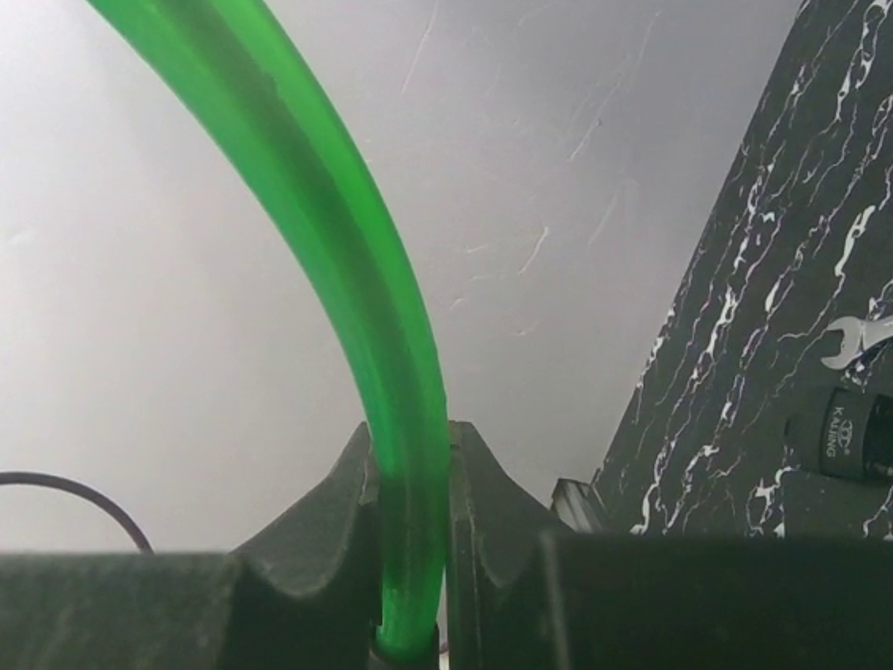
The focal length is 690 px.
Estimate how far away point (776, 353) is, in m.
0.533
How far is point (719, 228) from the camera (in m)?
0.659
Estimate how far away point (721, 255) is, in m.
0.642
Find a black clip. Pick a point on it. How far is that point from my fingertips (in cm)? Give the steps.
Where the fingertips would meet: pixel (420, 434), depth ≈ 14.9 cm
Black clip: pixel (854, 433), depth ≈ 40.9 cm
Ahead = object depth - fingertip depth = 40.9 - 14.9 = 26.0 cm
Right of the fingertips ≈ 25.8 cm
Down from the fingertips ≈ 3.3 cm
Distance = sqrt(ahead^2 + right^2 + down^2) = sqrt(26.0^2 + 25.8^2 + 3.3^2) = 36.8 cm
